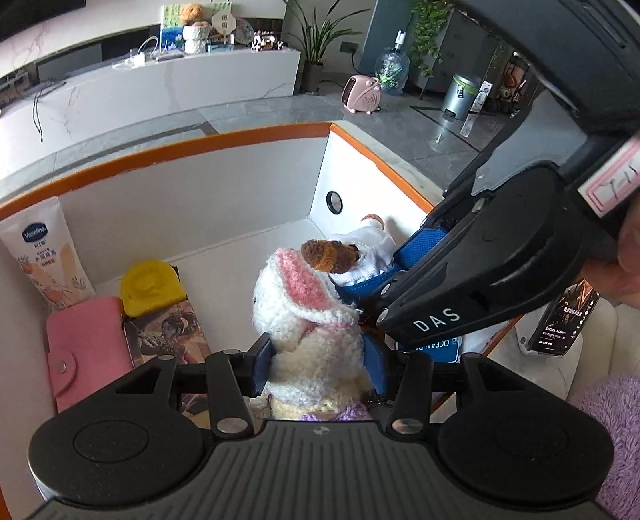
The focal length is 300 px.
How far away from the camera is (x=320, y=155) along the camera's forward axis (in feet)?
0.906

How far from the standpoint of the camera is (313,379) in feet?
0.431

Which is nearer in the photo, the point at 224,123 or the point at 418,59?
the point at 224,123

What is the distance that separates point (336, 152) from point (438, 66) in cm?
262.7

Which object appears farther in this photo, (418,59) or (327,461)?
(418,59)

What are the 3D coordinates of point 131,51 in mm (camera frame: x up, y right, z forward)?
(1176, -1026, 1045)

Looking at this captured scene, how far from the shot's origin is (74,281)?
17.7cm

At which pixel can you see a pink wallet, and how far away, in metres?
[86, 348], 0.156 metres

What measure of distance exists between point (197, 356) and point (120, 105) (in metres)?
1.483

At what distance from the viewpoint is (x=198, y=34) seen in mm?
1073

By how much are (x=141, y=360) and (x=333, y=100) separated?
1.931m

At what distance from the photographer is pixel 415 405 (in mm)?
68

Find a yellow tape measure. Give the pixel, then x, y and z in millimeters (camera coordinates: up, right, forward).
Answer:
(150, 286), at (-14, -128, 199)

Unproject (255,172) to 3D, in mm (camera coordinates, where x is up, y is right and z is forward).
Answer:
(84, -57, 250)

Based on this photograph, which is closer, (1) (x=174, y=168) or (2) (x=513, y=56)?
(1) (x=174, y=168)

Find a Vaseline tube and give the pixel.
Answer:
[40, 256]

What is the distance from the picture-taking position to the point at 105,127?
1050mm

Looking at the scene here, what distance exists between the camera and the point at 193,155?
0.201 m

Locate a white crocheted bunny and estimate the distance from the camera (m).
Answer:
[304,316], 0.145 m

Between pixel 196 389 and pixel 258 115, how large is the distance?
5.065ft

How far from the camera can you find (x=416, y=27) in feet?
5.886
